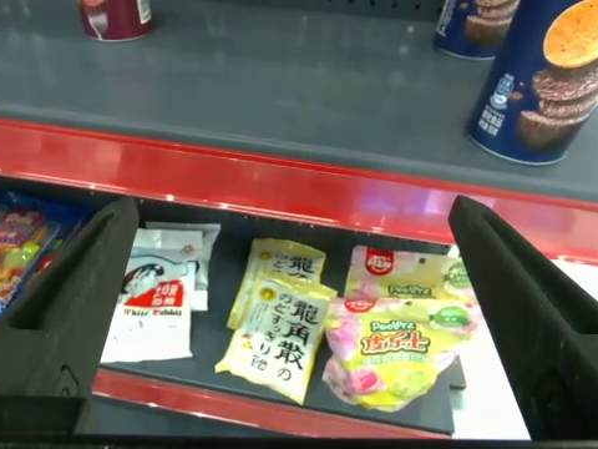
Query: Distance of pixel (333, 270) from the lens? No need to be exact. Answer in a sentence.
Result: The depth of pixel (333, 270) is 28 inches.
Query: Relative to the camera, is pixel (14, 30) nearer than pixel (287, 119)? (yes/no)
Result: No.
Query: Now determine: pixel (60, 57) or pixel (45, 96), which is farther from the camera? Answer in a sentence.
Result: From the camera's viewpoint, the farther of pixel (60, 57) and pixel (45, 96) is pixel (60, 57).
